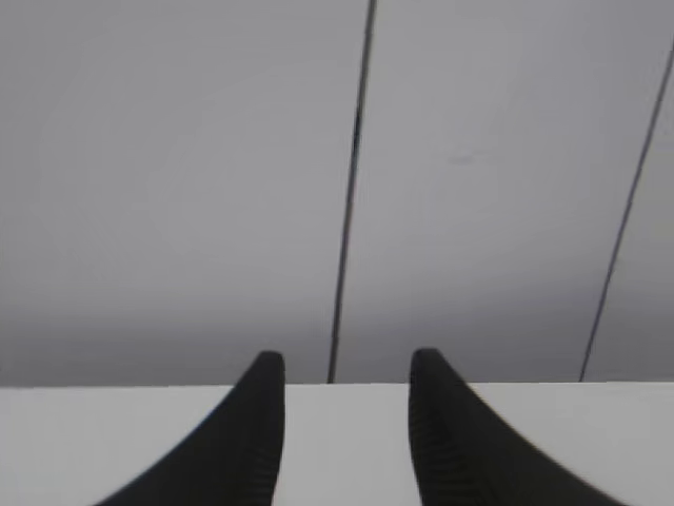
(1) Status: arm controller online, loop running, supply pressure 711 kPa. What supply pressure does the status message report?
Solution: 711 kPa
(2) Can you tell how far the grey panelled wall at pixel (190, 191) is from the camera?
Solution: Roughly 567 millimetres
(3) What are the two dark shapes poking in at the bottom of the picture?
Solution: The gripper's fingers
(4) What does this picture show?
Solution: Two dark gripper fingers reach in from the bottom edge over a plain white surface, with a grey surface divided by dark, slanting lines behind it.
